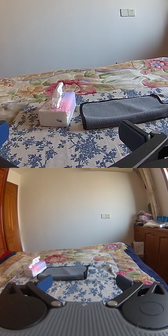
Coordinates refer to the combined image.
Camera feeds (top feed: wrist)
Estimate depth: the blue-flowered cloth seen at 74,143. Depth: 0.41 metres.
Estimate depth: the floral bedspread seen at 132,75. Depth: 0.96 metres.
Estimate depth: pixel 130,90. Depth: 0.70 metres.
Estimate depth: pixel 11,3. Depth: 1.55 metres.
